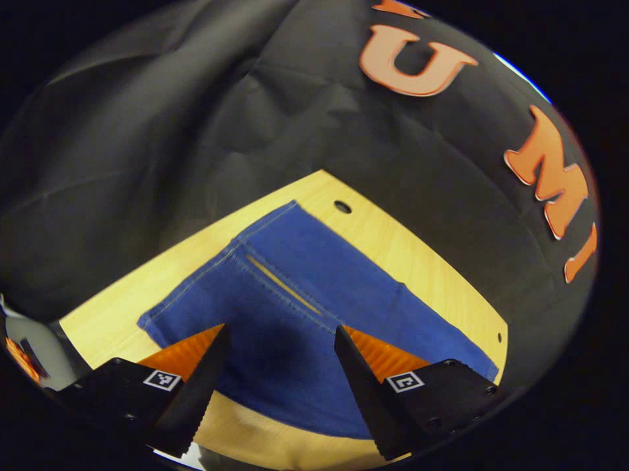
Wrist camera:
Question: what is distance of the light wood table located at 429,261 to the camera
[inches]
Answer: Approximately 22 inches

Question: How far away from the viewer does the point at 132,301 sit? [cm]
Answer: Approximately 16 centimetres

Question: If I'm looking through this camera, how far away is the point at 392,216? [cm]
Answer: Approximately 72 centimetres

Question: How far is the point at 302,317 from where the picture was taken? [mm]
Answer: Approximately 260 millimetres

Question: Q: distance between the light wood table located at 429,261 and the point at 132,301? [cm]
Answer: Approximately 69 centimetres

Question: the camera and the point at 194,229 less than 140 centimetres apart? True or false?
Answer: True

